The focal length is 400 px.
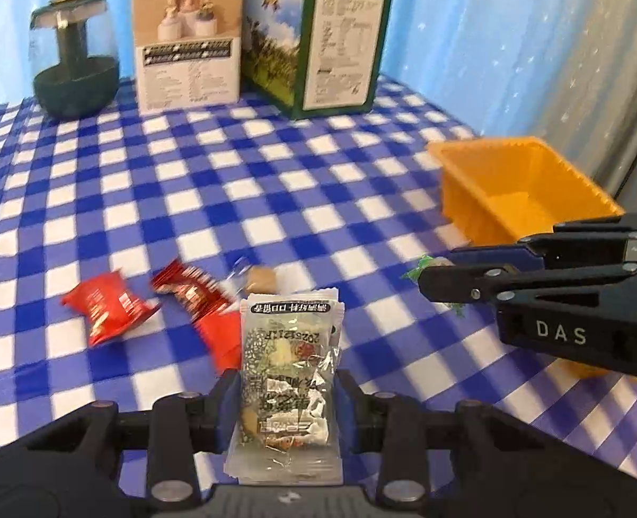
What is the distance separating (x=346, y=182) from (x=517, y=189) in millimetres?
219

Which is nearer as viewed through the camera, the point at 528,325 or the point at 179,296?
the point at 528,325

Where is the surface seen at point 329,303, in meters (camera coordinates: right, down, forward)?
(0.004, 0.018, 0.161)

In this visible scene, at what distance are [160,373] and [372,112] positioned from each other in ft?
1.428

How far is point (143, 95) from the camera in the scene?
0.424m

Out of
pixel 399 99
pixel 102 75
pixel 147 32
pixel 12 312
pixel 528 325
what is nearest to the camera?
pixel 528 325

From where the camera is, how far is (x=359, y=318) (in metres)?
0.273

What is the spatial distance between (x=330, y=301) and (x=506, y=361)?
18.0 cm

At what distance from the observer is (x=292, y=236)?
0.319 meters

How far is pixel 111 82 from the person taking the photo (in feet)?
1.401

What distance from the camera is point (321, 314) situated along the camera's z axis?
0.520ft

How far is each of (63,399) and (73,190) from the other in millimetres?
212

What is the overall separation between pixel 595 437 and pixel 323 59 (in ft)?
1.504

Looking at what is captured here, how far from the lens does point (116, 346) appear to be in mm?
224

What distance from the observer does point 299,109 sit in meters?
0.452

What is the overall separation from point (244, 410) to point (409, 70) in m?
0.862

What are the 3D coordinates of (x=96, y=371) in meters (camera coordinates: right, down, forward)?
(-0.135, 0.068, 0.209)

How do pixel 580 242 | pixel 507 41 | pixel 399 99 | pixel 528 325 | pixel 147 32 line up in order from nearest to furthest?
pixel 528 325, pixel 580 242, pixel 147 32, pixel 399 99, pixel 507 41

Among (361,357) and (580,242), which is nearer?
(580,242)

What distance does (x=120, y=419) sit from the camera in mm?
82

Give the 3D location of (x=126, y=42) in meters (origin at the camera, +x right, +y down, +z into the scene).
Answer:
(-0.324, -0.384, 0.557)

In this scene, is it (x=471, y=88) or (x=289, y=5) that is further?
(x=471, y=88)

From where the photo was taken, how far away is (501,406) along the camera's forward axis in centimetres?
23.7
